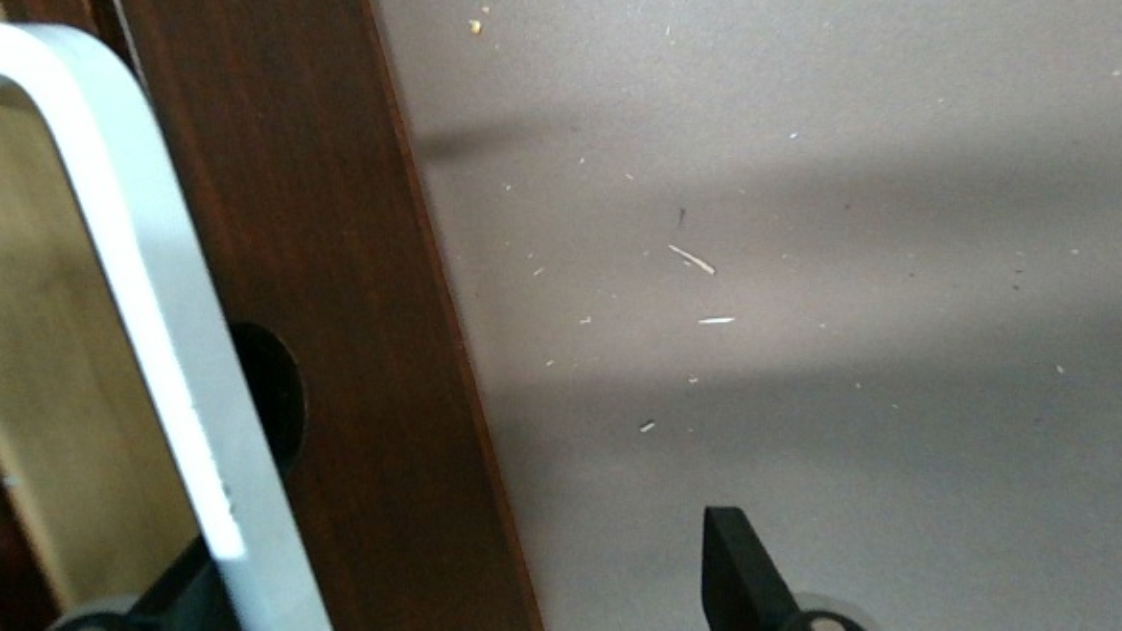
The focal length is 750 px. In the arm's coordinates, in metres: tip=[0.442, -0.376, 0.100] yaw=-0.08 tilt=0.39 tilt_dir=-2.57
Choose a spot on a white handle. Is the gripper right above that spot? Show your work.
White handle: pixel (91, 102)
Where the gripper would land: (594, 339)
Gap right in the image ≈ -0.041 m
Gap up in the image ≈ 0.099 m
Image right, in the arm's axes = (cos(yaw), sin(yaw)) = (cos(-0.08), sin(-0.08)) = (0.997, -0.080)
Image up, in the arm's axes = (-sin(yaw), cos(yaw)) = (0.080, 0.997)
Move = gap right × image right + gap up × image up = -0.041 × (0.997, -0.080) + 0.099 × (0.080, 0.997) = (-0.033, 0.102) m
New position = tip + move = (0.442, -0.376) + (-0.033, 0.102) = (0.409, -0.274) m
Length of the move = √((-0.033)² + 0.102²) = 0.107 m
Lined up (within 0.02 m)? 0.107 ≥ 0.02, so no
